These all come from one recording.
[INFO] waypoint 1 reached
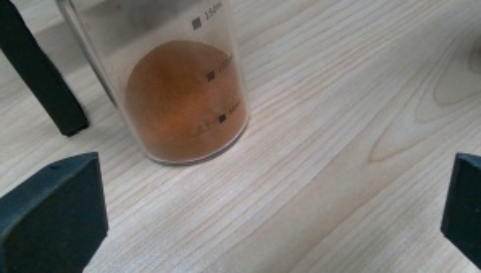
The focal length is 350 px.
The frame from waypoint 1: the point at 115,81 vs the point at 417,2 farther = point at 417,2
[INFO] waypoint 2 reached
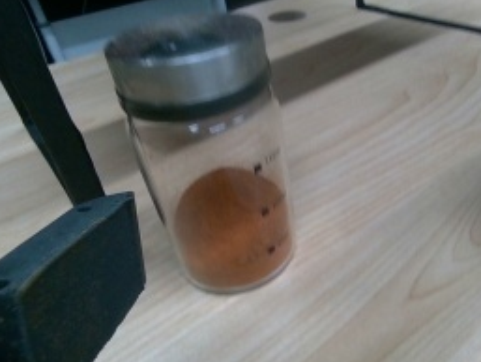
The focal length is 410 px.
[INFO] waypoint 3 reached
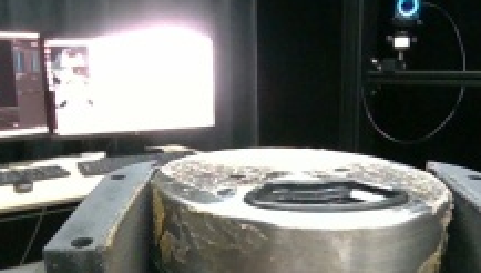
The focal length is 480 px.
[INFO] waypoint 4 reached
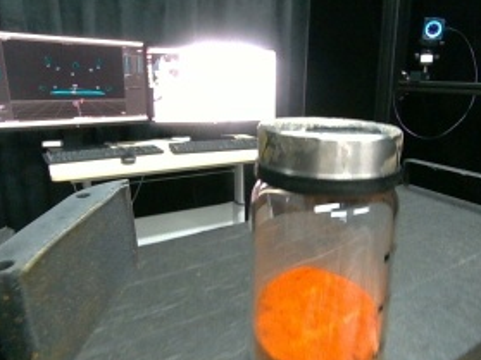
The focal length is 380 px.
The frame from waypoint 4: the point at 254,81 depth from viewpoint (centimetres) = 181.3
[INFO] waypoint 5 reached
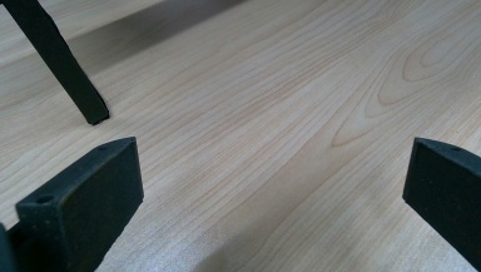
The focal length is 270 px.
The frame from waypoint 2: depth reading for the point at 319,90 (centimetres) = 40.1
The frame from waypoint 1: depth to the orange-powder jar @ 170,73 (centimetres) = 18.9
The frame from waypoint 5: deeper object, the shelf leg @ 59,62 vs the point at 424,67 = point at 424,67
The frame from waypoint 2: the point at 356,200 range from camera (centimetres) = 27.3
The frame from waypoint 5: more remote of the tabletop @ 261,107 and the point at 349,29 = point at 349,29
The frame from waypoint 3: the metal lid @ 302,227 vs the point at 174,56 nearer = metal lid @ 302,227
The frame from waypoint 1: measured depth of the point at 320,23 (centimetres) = 32.9
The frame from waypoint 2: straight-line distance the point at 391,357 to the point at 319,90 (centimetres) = 27.8
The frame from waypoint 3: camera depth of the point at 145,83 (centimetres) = 177.0
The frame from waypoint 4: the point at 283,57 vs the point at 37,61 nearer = point at 37,61
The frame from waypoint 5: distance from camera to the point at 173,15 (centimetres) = 40.9
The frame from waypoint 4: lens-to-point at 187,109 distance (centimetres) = 172.2
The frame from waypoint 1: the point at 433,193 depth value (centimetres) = 19.8
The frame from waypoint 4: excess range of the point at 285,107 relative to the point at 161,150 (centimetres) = 57.3
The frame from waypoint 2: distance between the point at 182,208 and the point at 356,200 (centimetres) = 13.1
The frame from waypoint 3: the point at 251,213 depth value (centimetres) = 7.5
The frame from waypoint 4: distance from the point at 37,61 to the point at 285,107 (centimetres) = 120.4
